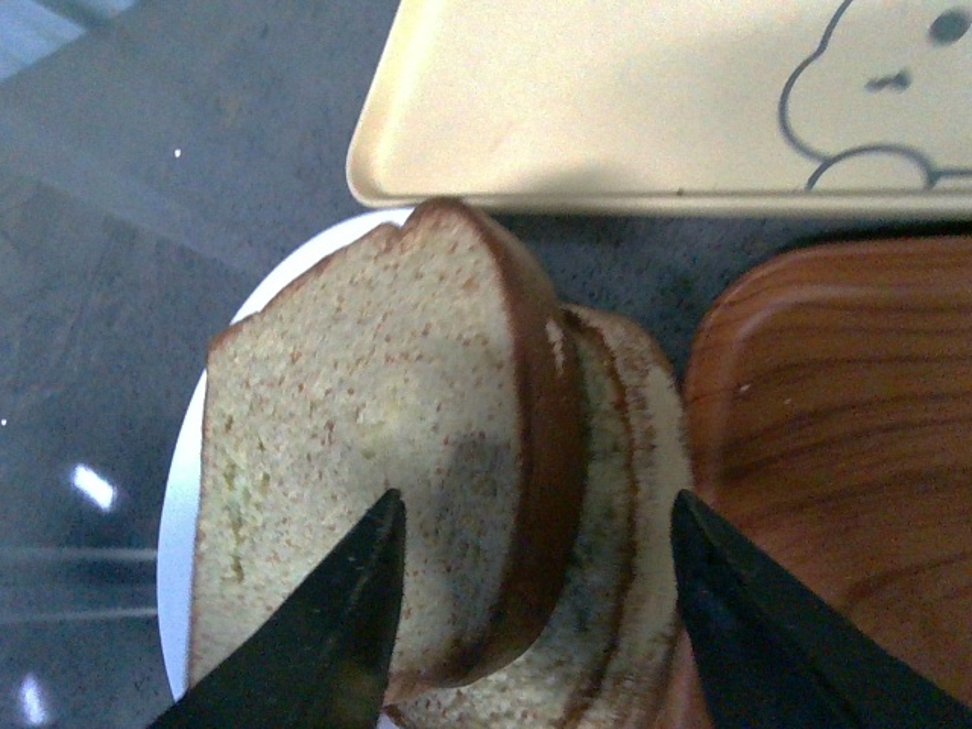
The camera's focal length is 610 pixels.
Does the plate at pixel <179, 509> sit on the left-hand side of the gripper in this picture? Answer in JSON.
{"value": true}
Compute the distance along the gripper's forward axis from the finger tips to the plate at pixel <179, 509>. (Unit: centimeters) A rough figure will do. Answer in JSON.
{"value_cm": 12}
